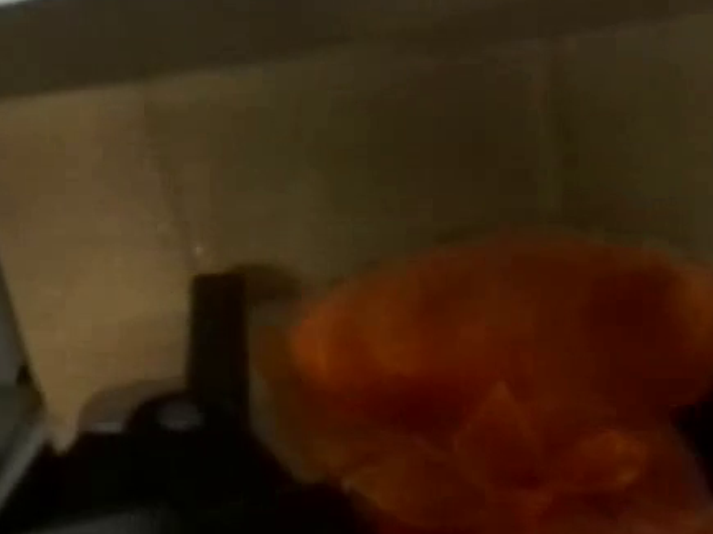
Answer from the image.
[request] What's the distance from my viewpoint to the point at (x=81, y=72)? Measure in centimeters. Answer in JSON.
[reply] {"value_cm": 16.7}
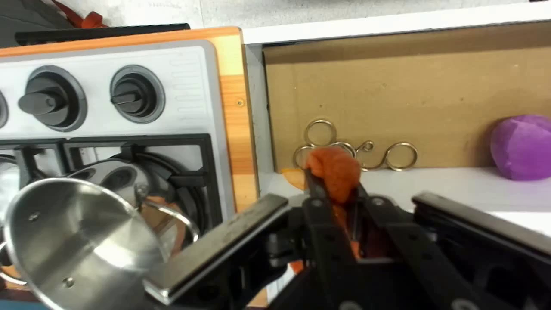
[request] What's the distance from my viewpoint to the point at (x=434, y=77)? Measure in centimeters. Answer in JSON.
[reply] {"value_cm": 32.3}
